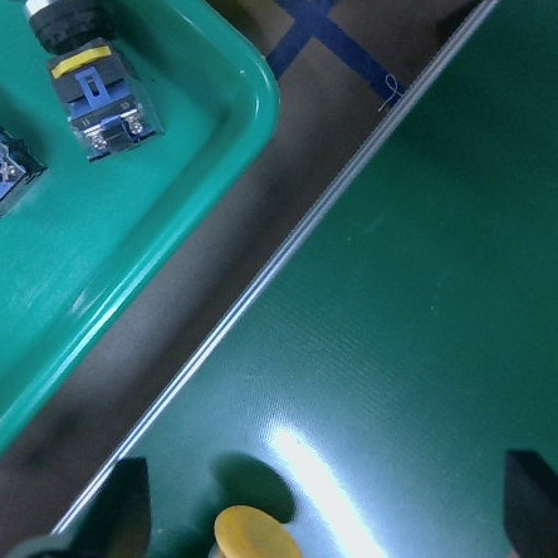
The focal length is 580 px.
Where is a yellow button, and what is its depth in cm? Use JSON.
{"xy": [246, 533], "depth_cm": 21.6}
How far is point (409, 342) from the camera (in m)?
0.221
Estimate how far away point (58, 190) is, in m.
0.268
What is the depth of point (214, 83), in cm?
25.8
